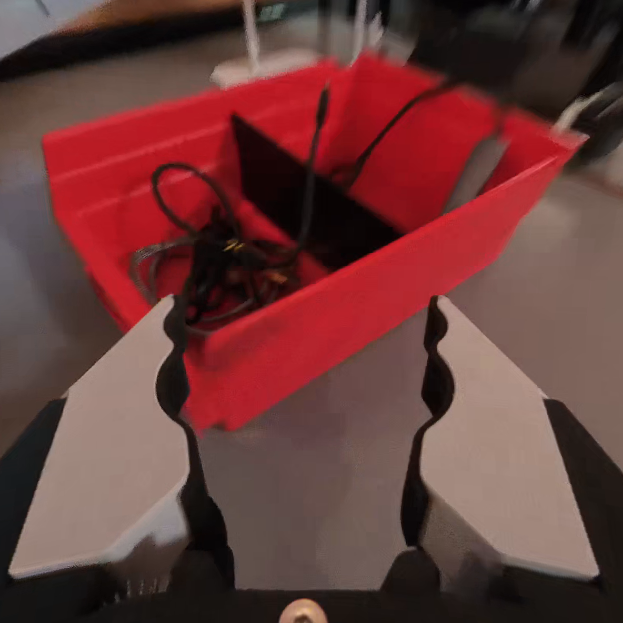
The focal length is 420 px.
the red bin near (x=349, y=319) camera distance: 9 inches
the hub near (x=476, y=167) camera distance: 12 inches
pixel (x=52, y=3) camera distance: 10 inches
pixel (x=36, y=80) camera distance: 23 inches
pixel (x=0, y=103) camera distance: 21 inches
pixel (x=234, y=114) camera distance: 13 inches
